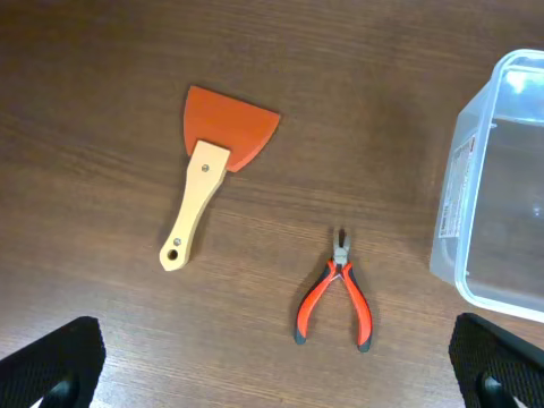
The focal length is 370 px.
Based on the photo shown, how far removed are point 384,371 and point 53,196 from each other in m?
0.38

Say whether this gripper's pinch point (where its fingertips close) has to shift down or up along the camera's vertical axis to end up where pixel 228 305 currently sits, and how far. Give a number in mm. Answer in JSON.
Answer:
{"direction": "down", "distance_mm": 65}

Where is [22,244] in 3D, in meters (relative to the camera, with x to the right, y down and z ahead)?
(-0.263, 0.042, 0.389)

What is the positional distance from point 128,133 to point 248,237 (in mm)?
168

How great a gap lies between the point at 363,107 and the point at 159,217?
233 millimetres

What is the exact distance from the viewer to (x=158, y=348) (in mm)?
363

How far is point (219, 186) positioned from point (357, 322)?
7.40 inches

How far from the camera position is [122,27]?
40.1cm

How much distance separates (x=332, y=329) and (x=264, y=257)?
3.68 inches

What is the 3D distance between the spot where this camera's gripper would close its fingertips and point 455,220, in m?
0.23

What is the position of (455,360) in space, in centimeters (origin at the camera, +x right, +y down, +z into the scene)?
(4.7, 4.1, 9.3)

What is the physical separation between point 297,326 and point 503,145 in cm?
26.2

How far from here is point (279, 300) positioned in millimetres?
355

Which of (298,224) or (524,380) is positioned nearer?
(524,380)

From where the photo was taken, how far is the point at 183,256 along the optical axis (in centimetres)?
35.3

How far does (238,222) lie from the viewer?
366 mm

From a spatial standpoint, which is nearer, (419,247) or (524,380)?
(524,380)

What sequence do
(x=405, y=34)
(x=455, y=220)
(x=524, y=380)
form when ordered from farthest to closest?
(x=405, y=34), (x=455, y=220), (x=524, y=380)

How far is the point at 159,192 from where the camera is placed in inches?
14.88

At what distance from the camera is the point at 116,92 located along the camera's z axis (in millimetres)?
394

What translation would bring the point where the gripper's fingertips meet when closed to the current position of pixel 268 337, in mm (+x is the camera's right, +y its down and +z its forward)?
(-5, 94, 258)

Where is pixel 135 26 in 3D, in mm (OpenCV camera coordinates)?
(-148, -192, 399)

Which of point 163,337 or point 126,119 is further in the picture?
point 126,119

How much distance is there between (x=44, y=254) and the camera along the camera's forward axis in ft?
1.26

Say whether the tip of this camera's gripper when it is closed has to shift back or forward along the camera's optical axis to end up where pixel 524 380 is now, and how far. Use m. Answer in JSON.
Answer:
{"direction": "back", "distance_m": 0.028}

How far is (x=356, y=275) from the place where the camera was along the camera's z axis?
34.9 centimetres

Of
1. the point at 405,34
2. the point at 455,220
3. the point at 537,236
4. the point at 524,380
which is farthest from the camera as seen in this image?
the point at 405,34
